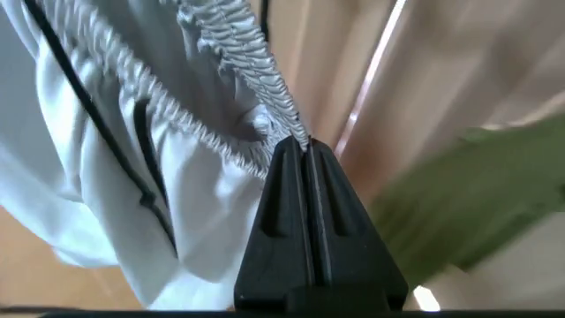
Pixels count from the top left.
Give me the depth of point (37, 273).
Roughly 101.0 cm.

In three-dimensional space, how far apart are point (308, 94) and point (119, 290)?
roughly 93.1 cm

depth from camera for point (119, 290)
About 100.8 cm from the camera.

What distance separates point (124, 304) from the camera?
Looks like 99.1 cm.

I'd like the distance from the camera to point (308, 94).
The depth is 89.2 cm.

